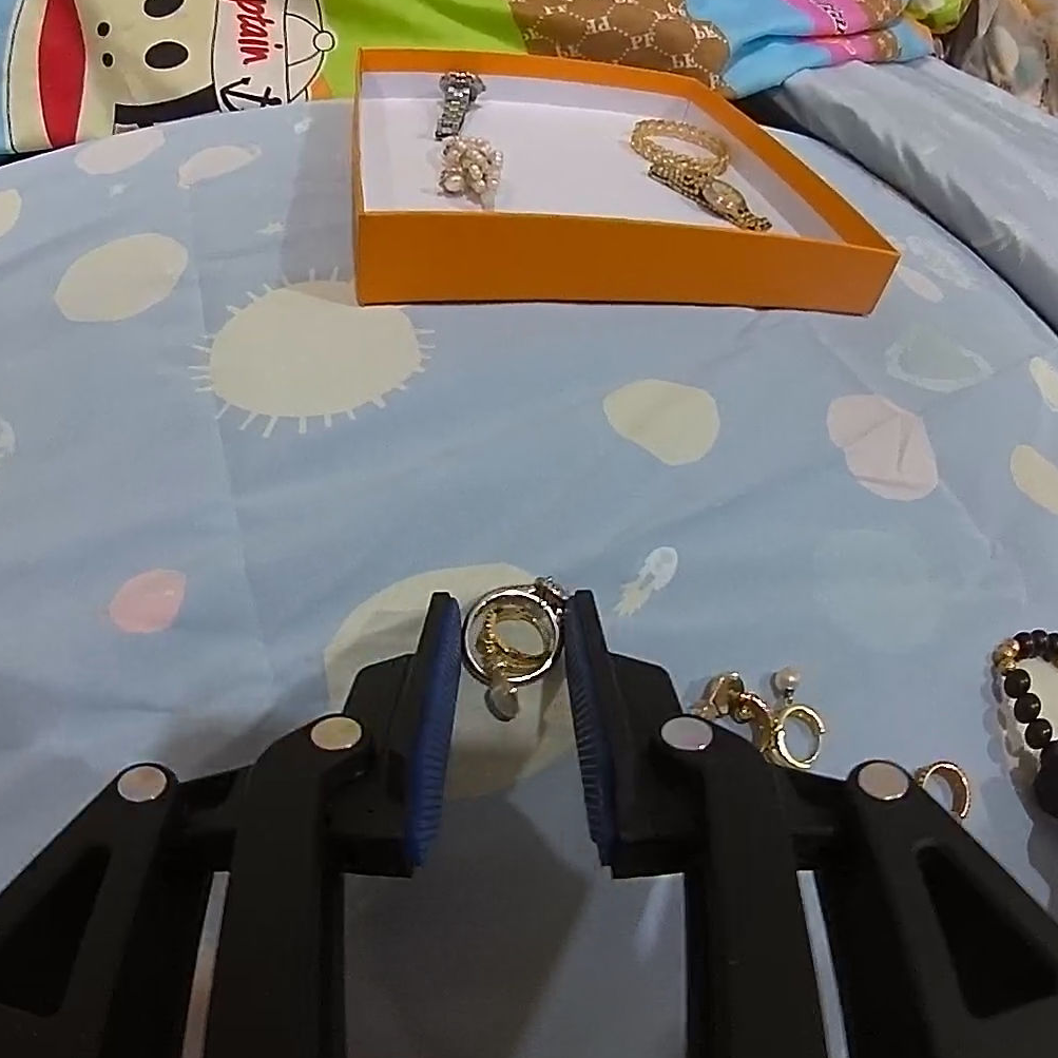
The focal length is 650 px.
(1) What's the gold earring seen at (x=511, y=654)'s width?
Solution: The width across the gold earring seen at (x=511, y=654) works out to 2.1 centimeters.
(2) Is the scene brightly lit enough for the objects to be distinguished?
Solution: Yes, it is adequately lit
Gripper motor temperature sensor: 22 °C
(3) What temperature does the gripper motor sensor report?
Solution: 22 °C
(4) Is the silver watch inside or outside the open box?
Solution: Inside
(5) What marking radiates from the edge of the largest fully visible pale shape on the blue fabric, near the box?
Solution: Short pale lines
